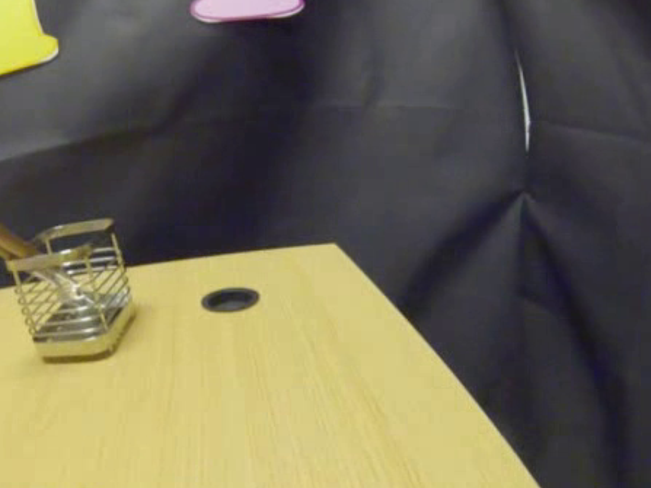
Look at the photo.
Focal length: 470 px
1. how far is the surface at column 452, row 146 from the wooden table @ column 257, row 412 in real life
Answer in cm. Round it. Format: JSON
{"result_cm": 64}
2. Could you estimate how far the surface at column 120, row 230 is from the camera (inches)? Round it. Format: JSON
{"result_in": 27}
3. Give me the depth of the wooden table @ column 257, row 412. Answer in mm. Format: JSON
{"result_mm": 280}
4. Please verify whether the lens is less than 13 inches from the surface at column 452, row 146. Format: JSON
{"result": false}
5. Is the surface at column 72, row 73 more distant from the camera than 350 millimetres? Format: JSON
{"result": true}
